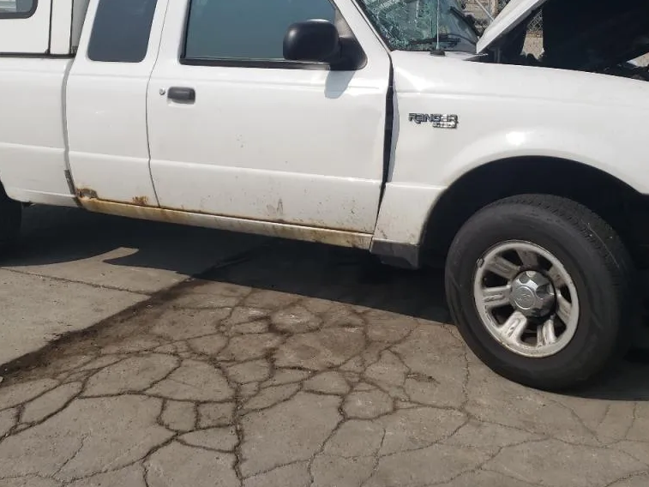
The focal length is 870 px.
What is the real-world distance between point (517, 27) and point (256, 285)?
2168 mm

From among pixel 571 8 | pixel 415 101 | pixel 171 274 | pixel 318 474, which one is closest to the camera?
pixel 318 474

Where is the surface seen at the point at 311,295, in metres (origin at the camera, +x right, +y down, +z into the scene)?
(-0.07, 0.30, 5.09)

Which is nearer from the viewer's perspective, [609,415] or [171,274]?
[609,415]

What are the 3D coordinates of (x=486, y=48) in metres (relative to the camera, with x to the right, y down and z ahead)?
(0.78, -0.94, 4.17)

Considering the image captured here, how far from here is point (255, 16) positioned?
4.41 m

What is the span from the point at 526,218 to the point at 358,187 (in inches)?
32.9

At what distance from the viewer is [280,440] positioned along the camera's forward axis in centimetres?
350

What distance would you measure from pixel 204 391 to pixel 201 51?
5.81 ft

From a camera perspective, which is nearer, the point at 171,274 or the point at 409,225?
the point at 409,225

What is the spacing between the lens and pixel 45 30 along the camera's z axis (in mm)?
4997

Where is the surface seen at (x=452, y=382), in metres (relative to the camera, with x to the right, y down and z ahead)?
(0.57, 0.62, 3.97)

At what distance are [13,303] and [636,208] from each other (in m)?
3.39

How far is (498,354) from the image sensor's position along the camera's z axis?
388 centimetres

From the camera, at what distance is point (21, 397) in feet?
12.8

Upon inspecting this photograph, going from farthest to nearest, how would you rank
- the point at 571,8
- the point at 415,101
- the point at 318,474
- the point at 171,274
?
1. the point at 171,274
2. the point at 571,8
3. the point at 415,101
4. the point at 318,474

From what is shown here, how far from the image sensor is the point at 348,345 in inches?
173

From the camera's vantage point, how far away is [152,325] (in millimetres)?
4666

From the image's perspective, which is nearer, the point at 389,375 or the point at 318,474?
the point at 318,474

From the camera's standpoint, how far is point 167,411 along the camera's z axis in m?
3.74

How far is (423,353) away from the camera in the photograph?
14.0 ft

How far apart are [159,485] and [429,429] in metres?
1.09

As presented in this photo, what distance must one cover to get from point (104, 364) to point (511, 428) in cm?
192
